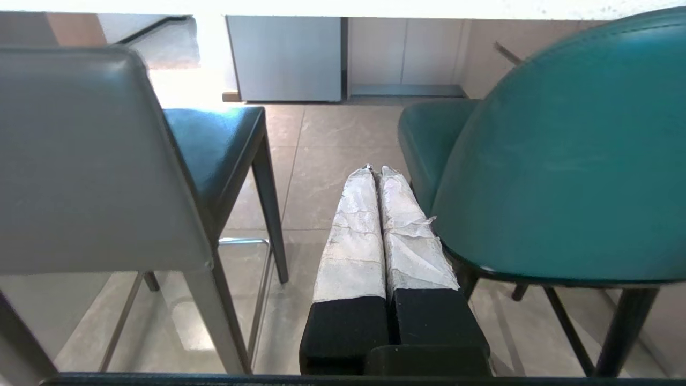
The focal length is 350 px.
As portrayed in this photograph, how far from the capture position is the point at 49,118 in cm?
30.2

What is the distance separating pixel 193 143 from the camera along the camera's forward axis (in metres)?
0.585

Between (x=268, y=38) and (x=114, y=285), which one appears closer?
(x=114, y=285)

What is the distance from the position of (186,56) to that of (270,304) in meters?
2.623

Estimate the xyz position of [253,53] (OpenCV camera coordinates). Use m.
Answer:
(-0.503, -0.807, 1.921)

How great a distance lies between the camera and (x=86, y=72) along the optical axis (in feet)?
0.929

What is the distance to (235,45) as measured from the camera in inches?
74.64

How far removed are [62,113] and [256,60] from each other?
180.6cm

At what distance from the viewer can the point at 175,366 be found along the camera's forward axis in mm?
862

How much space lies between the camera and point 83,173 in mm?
337

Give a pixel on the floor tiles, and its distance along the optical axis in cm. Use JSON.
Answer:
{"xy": [332, 145], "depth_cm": 173.3}

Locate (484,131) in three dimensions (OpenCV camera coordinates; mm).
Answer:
(124, -61, 309)

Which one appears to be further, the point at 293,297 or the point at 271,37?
the point at 271,37

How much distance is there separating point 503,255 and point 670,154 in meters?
0.172

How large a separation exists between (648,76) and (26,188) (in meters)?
0.529

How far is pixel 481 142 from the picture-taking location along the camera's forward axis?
0.317 meters

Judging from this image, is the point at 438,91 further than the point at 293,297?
Yes

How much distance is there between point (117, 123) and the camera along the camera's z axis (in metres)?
0.309
